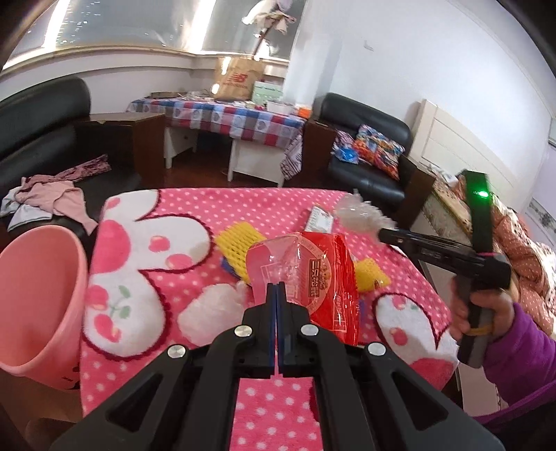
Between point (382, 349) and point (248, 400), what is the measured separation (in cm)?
14.9

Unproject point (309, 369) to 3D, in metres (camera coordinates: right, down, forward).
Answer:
(0.012, 0.049, 0.067)

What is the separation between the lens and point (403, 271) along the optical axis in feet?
1.112

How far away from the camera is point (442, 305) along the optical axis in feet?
0.928

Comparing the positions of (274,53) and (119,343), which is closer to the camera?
(119,343)

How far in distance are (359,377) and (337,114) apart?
177.3 centimetres

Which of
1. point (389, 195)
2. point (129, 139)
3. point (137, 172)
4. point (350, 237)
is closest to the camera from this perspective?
point (350, 237)

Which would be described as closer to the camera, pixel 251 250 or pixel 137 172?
pixel 251 250

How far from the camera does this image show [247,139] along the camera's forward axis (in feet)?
4.023

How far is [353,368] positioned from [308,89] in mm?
1875

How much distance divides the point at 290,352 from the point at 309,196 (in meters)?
0.389

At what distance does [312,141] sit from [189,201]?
980 millimetres

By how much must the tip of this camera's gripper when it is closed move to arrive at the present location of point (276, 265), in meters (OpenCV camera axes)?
(0.000, -0.013, 0.022)

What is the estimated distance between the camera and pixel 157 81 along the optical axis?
49.68 inches

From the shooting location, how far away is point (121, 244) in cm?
23.4

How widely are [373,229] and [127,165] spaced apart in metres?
0.842

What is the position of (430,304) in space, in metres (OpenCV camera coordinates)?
(0.265, 0.119, 0.285)

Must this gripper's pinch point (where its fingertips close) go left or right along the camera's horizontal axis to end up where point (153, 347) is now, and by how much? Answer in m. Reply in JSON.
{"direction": "left", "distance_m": 0.118}

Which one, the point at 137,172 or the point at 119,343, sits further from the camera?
the point at 137,172

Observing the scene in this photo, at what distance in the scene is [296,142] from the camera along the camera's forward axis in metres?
1.154

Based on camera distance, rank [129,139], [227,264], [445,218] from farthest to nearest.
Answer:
1. [445,218]
2. [129,139]
3. [227,264]

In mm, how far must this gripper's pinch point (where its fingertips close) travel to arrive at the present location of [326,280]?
40

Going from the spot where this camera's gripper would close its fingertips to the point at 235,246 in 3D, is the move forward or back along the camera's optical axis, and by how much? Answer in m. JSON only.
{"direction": "forward", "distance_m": 0.109}

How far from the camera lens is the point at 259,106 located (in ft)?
4.155

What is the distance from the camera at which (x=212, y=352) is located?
0.209ft

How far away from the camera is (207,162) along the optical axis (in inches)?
65.23

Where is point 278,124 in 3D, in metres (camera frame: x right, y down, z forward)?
(0.014, -0.655, 1.138)
